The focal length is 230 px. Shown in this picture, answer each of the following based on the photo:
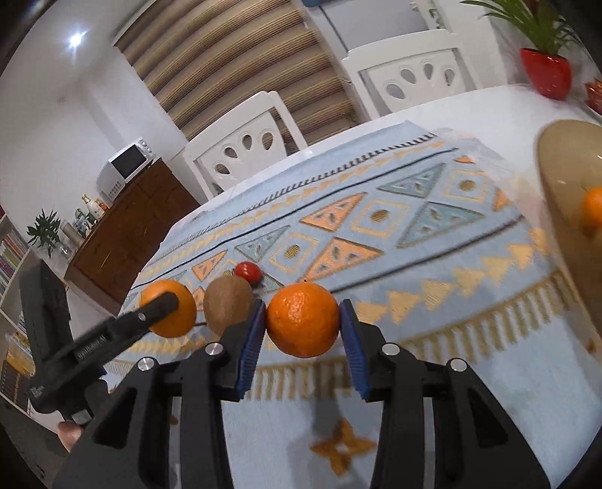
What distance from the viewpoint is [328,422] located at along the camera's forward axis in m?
0.122

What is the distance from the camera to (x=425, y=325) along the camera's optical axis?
0.441 feet

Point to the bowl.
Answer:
[564, 180]

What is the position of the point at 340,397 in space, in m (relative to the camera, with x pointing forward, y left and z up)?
(0.132, -0.026, -0.100)

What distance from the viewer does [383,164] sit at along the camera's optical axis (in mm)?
266

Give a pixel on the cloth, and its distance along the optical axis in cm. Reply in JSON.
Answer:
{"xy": [394, 240], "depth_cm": 19.2}

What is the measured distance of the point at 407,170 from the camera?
0.237 m

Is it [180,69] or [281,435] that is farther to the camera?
[180,69]

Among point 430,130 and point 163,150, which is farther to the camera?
point 163,150

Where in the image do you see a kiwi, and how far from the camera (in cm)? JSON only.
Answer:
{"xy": [227, 309], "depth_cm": 19.1}

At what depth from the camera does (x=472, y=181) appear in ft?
0.591

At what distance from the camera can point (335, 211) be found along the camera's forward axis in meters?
0.254

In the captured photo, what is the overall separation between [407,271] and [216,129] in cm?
66.5

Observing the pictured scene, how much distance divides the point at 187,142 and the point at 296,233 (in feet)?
6.102

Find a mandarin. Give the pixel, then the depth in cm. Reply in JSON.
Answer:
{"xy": [303, 320], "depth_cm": 10.3}

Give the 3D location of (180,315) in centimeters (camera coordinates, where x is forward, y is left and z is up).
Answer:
(17.7, 10.6, -5.8)

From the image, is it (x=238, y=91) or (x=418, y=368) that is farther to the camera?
(x=238, y=91)

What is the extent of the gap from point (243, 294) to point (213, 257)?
0.506 feet

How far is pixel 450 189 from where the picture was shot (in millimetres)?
190

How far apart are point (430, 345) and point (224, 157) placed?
710 millimetres

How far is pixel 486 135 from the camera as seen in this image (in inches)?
9.01
